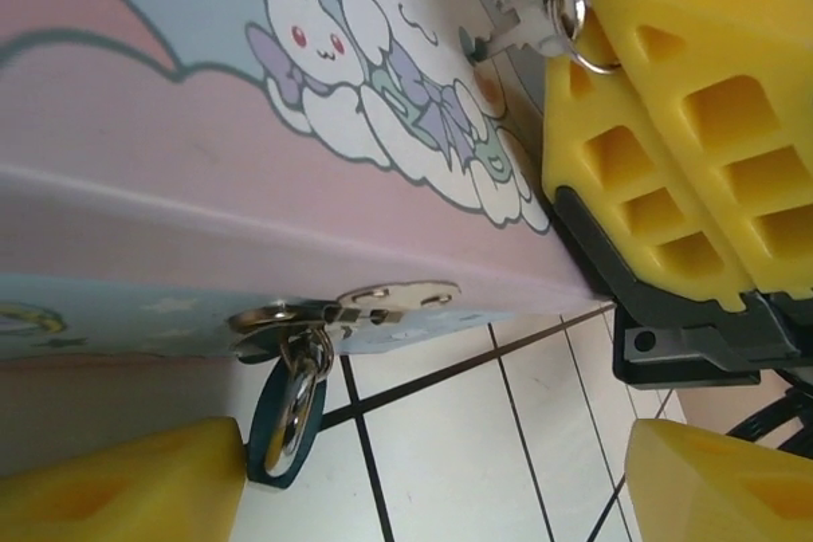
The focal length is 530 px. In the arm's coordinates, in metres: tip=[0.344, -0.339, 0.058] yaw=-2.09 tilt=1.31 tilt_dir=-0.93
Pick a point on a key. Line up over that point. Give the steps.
Key: at (526, 23)
Going straight down, the gripper lands at: (250, 478)
Offset right in the picture ≈ -0.033 m (measured in the arm's xy plane; from this camera angle, the point appears right of the landing spot)
Offset up in the picture ≈ 0.050 m
Picture right, in the arm's axes = (cos(yaw), sin(yaw)) = (cos(-2.09), sin(-2.09)) = (-0.496, -0.868)
Picture up, in the arm's axes = (-sin(yaw), cos(yaw)) = (0.868, -0.496)
Move = offset right × picture right + offset up × picture up = -0.033 × (-0.496, -0.868) + 0.050 × (0.868, -0.496) = (0.060, 0.004) m
New position = tip + move = (0.344, -0.339) + (0.060, 0.004) = (0.404, -0.335) m
Length of the move = √(0.060² + 0.004²) = 0.060 m
Lined up before the move (within 0.02 m)? 0.060 ≥ 0.02, so no
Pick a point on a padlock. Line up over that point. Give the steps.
Padlock: at (289, 412)
Going straight down, the gripper lands at: (250, 478)
Offset right in the picture ≈ -0.024 m (measured in the arm's xy plane; from this camera angle, the point appears right of the landing spot)
Offset up in the picture ≈ 0.001 m
Picture right, in the arm's axes = (cos(yaw), sin(yaw)) = (cos(-2.09), sin(-2.09)) = (-0.496, -0.868)
Picture up, in the arm's axes = (-sin(yaw), cos(yaw)) = (0.868, -0.496)
Move = offset right × picture right + offset up × picture up = -0.024 × (-0.496, -0.868) + 0.001 × (0.868, -0.496) = (0.013, 0.020) m
New position = tip + move = (0.344, -0.339) + (0.013, 0.020) = (0.357, -0.319) m
Length of the move = √(0.013² + 0.020²) = 0.024 m
Lined up before the move (within 0.02 m)? 0.024 ≥ 0.02, so no
